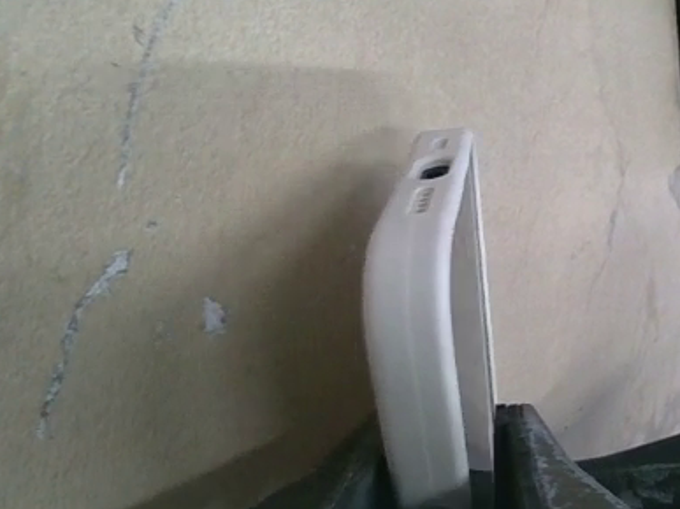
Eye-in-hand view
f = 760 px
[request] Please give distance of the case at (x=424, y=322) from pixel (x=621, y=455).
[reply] 128 mm
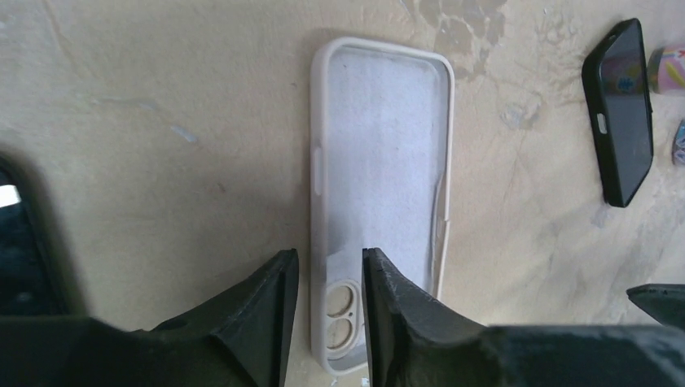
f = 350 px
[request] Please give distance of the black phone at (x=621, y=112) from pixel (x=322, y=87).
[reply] 270 mm
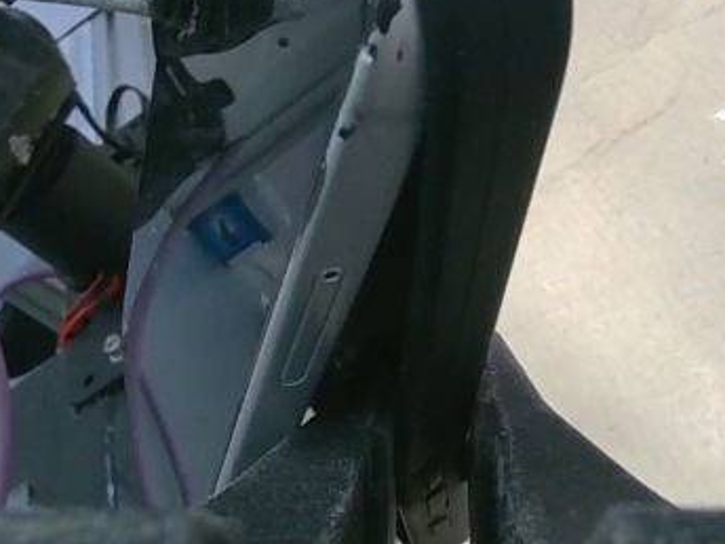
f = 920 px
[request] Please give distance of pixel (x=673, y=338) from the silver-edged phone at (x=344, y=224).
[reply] 216 mm
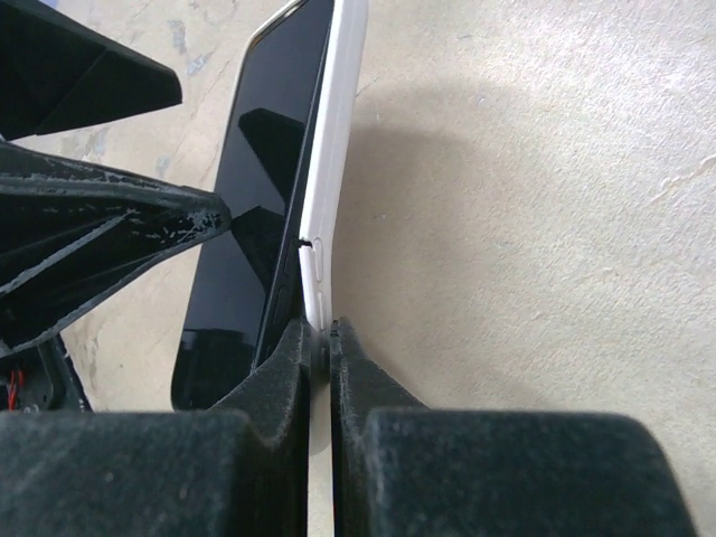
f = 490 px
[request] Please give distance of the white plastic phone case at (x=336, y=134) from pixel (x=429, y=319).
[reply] 80 mm
